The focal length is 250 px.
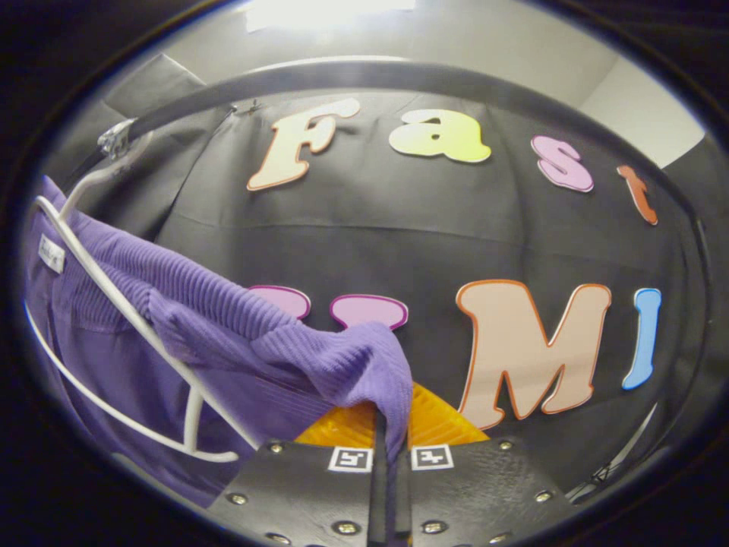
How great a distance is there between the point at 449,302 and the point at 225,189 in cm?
57.3

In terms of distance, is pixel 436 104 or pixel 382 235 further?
pixel 436 104

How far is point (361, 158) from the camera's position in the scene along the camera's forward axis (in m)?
0.475

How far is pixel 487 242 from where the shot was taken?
372mm

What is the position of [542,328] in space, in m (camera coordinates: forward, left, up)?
(0.306, -0.286, -0.101)

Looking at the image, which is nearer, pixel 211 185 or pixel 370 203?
pixel 370 203

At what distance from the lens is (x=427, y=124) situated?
0.501 m

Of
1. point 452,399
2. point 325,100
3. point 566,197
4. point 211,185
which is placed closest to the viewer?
point 452,399

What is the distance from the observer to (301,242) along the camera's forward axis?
43.4cm

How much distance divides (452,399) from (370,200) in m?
0.423

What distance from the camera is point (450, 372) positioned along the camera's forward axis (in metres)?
0.334

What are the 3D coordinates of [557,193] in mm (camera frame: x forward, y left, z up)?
(406, -446, 222)

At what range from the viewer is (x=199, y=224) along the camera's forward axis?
0.459 meters

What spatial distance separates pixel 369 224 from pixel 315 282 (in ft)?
0.481

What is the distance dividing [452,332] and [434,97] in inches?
31.57

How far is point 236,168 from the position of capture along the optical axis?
51.9 centimetres

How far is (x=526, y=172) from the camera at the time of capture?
0.432 metres
